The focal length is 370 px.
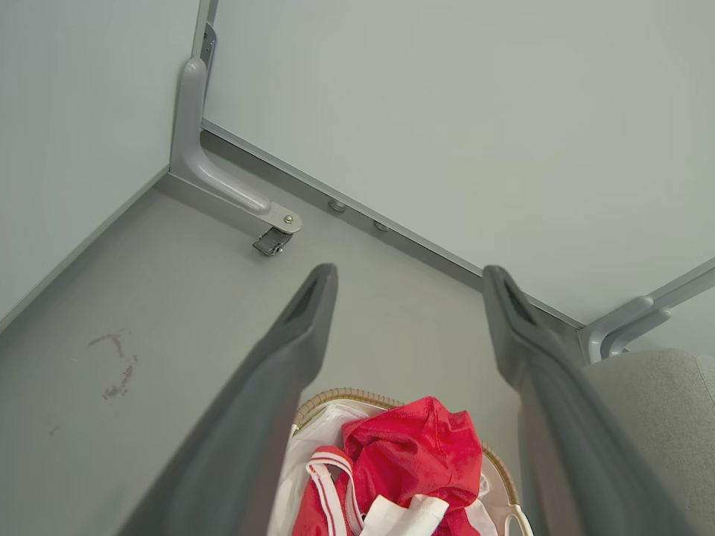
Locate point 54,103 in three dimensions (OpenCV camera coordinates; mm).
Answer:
(-234, -128, 291)

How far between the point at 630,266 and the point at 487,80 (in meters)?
0.49

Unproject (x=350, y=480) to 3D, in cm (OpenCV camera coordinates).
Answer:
(-0.6, 21.8, 37.7)

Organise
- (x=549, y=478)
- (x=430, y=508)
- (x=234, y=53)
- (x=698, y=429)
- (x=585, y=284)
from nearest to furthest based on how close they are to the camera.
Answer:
(x=549, y=478) → (x=430, y=508) → (x=698, y=429) → (x=234, y=53) → (x=585, y=284)

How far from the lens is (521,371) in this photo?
0.07 metres

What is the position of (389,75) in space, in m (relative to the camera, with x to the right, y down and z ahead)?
(0.048, -0.282, 0.515)

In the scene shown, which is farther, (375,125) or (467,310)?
(467,310)

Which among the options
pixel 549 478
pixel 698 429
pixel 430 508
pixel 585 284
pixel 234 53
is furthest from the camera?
pixel 585 284

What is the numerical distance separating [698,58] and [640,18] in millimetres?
101

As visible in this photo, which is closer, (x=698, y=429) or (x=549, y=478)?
(x=549, y=478)

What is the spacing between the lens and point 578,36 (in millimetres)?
420

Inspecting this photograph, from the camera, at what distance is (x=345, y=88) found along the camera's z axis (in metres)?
0.54

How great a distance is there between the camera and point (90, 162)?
0.38 metres

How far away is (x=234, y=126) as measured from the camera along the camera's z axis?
2.089 feet

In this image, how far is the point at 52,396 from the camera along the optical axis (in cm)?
42.5

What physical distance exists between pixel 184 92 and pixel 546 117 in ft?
1.63

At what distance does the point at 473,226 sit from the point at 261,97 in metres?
0.43

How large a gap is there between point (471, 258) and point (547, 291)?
7.75 inches

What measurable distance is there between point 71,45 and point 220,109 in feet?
1.17

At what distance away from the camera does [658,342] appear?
80.3 centimetres

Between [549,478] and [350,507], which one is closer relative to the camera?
[549,478]

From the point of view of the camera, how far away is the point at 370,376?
0.60 metres

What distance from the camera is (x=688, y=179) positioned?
1.690ft
